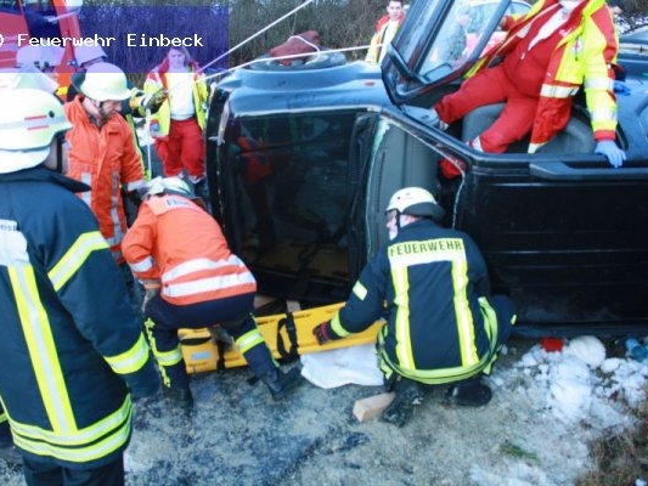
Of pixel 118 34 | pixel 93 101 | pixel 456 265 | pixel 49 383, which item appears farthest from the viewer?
pixel 118 34

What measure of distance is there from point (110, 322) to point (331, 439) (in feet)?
4.58

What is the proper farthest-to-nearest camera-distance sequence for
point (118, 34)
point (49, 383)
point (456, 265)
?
1. point (118, 34)
2. point (456, 265)
3. point (49, 383)

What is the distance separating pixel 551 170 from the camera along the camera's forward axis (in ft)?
8.00

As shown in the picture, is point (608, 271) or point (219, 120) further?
point (219, 120)

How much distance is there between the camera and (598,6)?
8.80 ft

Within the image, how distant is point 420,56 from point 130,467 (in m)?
2.51

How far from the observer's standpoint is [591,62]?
2.63m

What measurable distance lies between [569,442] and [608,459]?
0.58 feet

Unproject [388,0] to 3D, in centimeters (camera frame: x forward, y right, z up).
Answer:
(1260, 136, 512)

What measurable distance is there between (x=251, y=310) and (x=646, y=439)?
184 cm

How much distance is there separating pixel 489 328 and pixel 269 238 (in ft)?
4.31

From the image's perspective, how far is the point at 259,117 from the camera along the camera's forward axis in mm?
3111

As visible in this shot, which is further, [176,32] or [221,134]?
[176,32]

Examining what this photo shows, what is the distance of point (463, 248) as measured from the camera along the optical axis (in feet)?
8.62

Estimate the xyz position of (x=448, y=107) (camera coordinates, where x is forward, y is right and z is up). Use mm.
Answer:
(3233, 669, 733)

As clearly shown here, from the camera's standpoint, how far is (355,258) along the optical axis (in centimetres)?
321

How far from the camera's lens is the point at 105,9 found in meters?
10.2

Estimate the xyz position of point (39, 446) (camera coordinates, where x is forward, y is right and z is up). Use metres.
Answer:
(1.97, -0.95, -0.68)

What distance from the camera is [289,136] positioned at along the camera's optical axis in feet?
10.2

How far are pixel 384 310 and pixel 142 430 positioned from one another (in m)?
1.30

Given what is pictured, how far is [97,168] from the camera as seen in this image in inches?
129

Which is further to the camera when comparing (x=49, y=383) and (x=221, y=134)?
(x=221, y=134)
